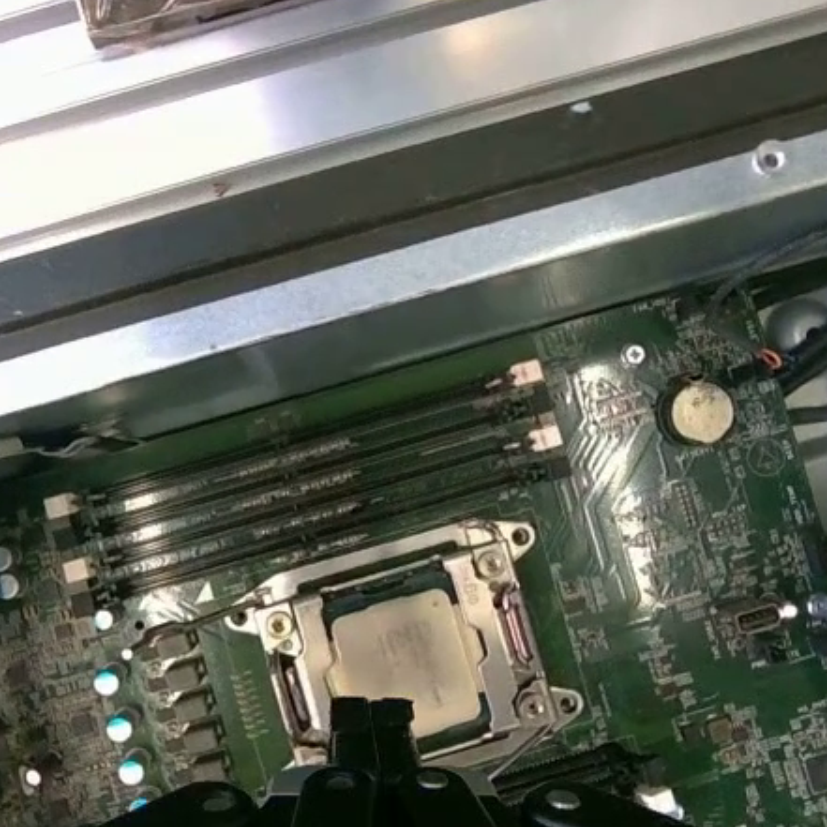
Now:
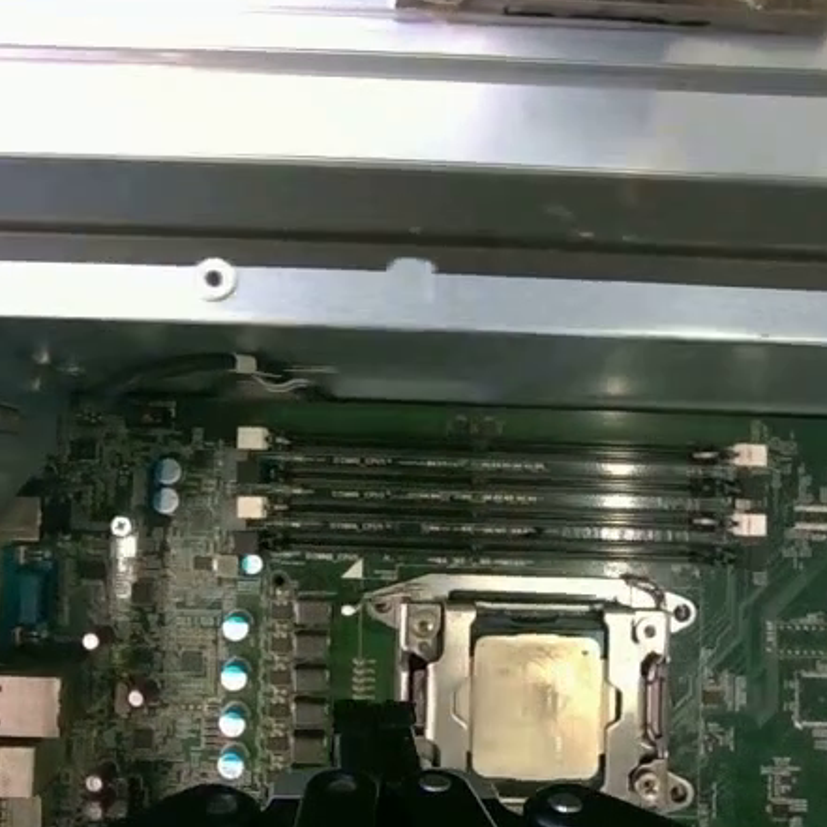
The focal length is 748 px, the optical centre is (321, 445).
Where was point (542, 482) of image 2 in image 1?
[351, 458]
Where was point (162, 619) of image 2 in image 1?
[43, 695]
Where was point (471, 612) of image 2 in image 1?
[318, 599]
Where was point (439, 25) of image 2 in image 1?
[143, 52]
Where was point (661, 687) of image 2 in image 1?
[517, 612]
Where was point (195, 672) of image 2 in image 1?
[88, 733]
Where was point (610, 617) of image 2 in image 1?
[450, 564]
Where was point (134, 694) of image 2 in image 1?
[31, 774]
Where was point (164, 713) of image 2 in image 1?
[72, 780]
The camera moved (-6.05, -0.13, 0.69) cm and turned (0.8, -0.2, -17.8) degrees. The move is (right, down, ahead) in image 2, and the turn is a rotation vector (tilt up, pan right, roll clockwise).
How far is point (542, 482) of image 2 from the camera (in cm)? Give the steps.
Match in image 1: (351, 458)
Lens distortion: small
With the camera's turn undone = (351, 458) rotated by (-0.8, 0.2, 17.8) degrees = (347, 477)
Disparity in x = 347 − 542 = -195 px
Pixels from centre = 347 − 321 = 26 px
Depth = (focal length × move right − pixels from centre × move ahead) ÷ disparity = (748 × (-6.05) − 26 × 0.69) ÷ (-195) = (-4525.4 − 17.94) ÷ (-195) = -4543.34 ÷ (-195) = 23.3 cm
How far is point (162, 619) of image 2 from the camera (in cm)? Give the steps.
Match in image 1: (43, 695)
Lens distortion: small
With the camera's turn undone = (43, 695) rotated by (-0.8, 0.2, 17.8) degrees = (-20, 609)
Disparity in x = -20 − 162 = -182 px
Pixels from centre = -20 − 321 = -341 px
Depth = (focal length × move right − pixels from centre × move ahead) ÷ disparity = (748 × (-6.05) − (-341) × 0.69) ÷ (-182) = (-4525.4 − (-235.29)) ÷ (-182) = -4290.11 ÷ (-182) = 23.6 cm
